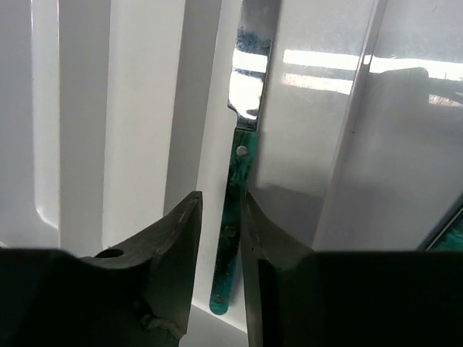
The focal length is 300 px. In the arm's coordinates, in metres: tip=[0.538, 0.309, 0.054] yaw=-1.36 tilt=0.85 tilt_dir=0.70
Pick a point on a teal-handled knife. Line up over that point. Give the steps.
Teal-handled knife: pixel (237, 176)
Where the gripper would land: (233, 193)
Error right in the picture ~ 0.002 m
Error up in the picture ~ 0.010 m
Picture right, in the arm's axes = (cos(yaw), sin(yaw)) = (cos(-1.36), sin(-1.36)) = (0.209, -0.978)
Picture up, in the arm's axes = (-sin(yaw), cos(yaw)) = (0.978, 0.209)
Move = error right * picture right + error up * picture up = 0.002 * (0.209, -0.978) + 0.010 * (0.978, 0.209) = (0.010, 0.000) m
Goal = tip + move = (0.538, 0.309) + (0.010, 0.000) = (0.548, 0.309) m
Distance to move = sqrt(0.010**2 + 0.000**2) = 0.010 m
Lined up before the move (within 0.02 m)? 0.010 < 0.02, so yes
